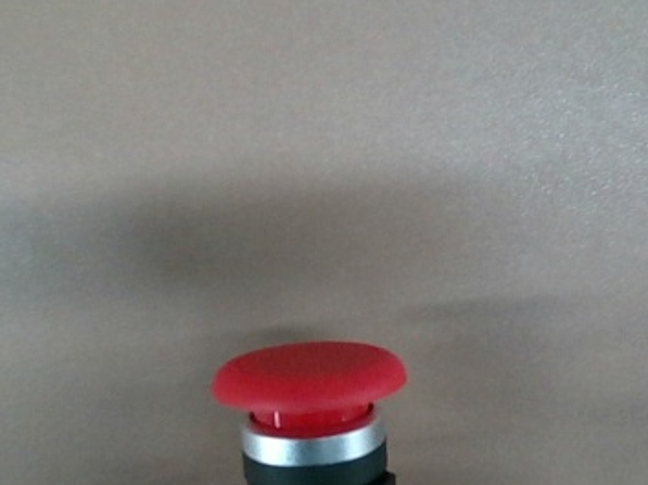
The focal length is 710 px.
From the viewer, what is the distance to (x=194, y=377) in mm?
194

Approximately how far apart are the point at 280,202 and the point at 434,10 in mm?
61

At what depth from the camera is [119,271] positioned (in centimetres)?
19.4

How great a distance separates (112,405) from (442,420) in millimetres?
91

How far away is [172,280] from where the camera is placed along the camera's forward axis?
7.58 inches

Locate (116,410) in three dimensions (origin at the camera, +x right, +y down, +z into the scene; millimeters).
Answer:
(-58, 47, 198)

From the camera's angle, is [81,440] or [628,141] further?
[81,440]

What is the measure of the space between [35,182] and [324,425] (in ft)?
0.363

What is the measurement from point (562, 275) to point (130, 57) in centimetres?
12.4

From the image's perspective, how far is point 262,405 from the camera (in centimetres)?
12.9

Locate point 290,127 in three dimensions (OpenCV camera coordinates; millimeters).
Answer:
(-8, -29, 185)

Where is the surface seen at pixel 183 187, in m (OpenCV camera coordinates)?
(-0.036, -0.014, 0.190)

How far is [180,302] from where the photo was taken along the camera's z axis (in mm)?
193

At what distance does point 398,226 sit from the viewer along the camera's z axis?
0.184 metres

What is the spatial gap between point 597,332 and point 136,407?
0.417ft

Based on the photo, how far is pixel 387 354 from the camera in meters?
0.142

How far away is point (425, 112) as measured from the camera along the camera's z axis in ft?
0.595

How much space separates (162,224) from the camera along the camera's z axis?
19.1 cm

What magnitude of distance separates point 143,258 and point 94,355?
0.102 ft
